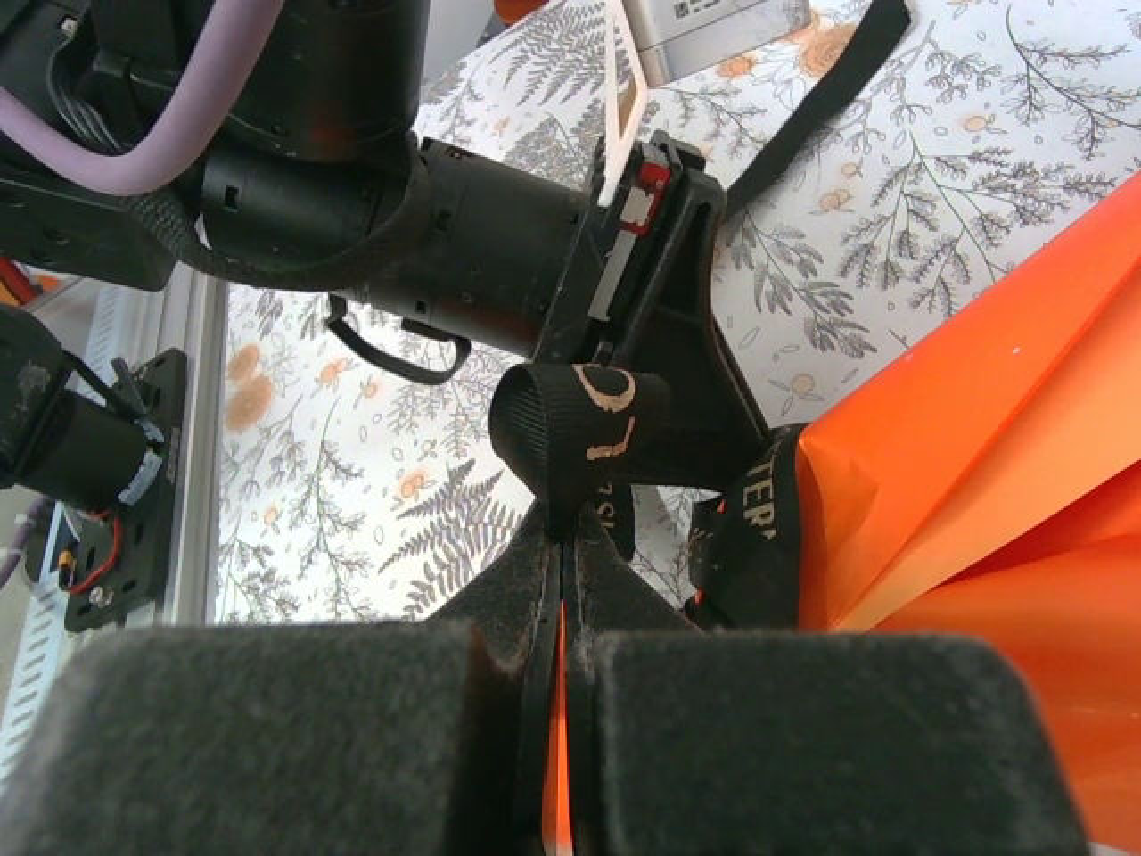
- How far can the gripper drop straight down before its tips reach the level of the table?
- 134 mm
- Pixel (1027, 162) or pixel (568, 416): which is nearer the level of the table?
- pixel (1027, 162)
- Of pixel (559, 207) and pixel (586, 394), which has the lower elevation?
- pixel (559, 207)
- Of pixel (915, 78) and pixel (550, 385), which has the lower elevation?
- pixel (915, 78)
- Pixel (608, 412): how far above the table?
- 148 mm
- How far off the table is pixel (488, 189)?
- 143 mm
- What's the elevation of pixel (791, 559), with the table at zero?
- 63 mm
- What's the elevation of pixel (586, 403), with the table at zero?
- 154 mm
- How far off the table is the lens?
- 258 mm
